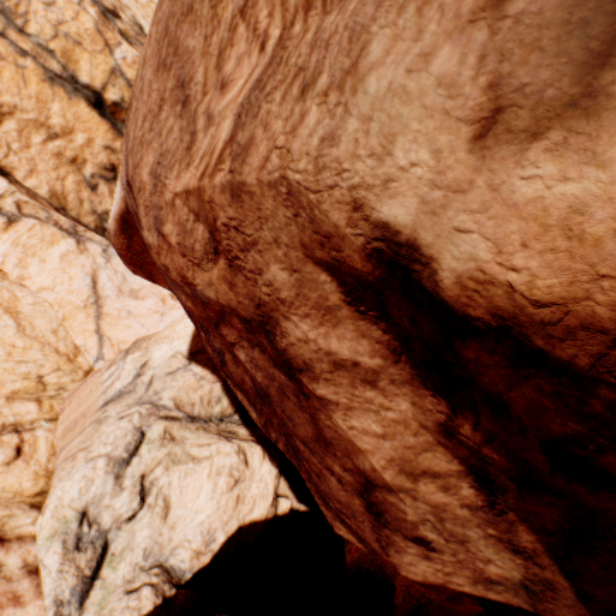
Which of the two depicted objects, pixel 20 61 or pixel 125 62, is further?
pixel 125 62

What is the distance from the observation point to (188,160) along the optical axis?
3.88m

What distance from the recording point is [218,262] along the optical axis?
12.8 ft

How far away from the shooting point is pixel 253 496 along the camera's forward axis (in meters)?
14.0

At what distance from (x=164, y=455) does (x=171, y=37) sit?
37.9 ft

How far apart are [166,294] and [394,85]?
18.6 m

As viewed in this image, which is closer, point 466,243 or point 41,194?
point 466,243

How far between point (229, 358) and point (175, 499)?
356 inches

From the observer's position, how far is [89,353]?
1837 centimetres

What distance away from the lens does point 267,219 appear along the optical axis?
3211 mm

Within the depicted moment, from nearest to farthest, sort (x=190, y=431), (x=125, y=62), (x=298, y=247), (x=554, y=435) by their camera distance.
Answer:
(x=554, y=435) < (x=298, y=247) < (x=190, y=431) < (x=125, y=62)

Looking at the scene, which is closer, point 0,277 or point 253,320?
point 253,320

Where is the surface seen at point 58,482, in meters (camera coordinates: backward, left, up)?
(-12.02, 6.58, -4.57)

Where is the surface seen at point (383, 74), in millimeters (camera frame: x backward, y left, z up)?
(-2403, -410, 1276)

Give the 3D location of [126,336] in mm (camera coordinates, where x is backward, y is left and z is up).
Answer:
(-18607, 7526, -1158)

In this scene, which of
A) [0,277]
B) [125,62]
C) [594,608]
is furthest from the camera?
[125,62]

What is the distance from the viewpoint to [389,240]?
2.52 meters

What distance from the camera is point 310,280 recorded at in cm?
328

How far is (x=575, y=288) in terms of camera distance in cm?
182

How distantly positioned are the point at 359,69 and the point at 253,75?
4.03 feet

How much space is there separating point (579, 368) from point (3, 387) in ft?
59.9

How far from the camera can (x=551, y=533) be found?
3.24 m

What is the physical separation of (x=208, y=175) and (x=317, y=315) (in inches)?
53.0
